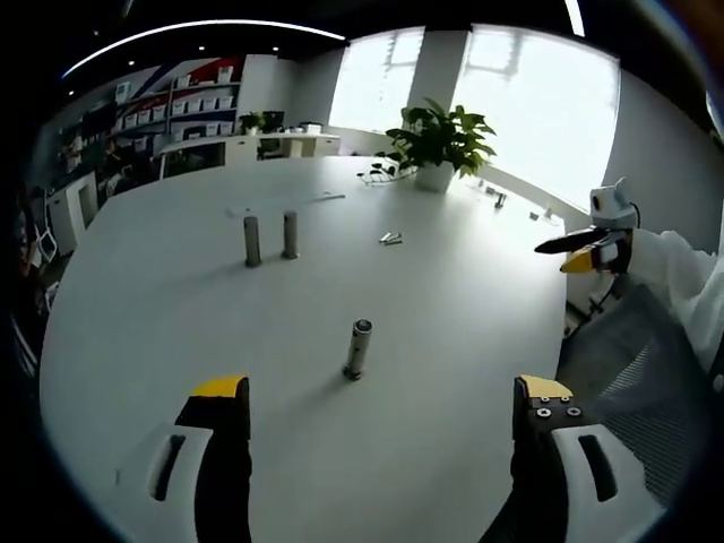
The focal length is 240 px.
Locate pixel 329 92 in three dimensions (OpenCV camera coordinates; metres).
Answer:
(-0.849, -3.293, 3.294)

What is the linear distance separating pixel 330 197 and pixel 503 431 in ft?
1.90

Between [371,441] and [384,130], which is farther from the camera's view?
[384,130]

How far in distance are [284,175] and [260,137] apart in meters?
2.32

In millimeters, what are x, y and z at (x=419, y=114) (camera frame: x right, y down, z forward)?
(150, -578, 708)

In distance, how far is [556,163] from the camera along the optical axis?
5.167 feet

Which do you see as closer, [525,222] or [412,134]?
[412,134]

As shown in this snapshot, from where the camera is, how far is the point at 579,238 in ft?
0.89

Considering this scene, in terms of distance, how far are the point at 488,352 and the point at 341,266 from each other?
223mm

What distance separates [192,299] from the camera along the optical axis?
0.724 feet

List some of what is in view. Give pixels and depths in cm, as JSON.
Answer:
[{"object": "lone pin", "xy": [359, 350], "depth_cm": 17.4}, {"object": "potted plant", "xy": [440, 140], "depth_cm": 73.0}]

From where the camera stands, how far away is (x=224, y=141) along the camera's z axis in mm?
1950

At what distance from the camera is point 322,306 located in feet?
0.86

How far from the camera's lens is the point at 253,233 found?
27.2cm

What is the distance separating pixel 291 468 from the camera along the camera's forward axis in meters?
0.12

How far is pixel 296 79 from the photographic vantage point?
147.85 inches

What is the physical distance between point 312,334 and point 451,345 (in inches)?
5.88

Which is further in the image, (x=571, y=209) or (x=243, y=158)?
(x=243, y=158)
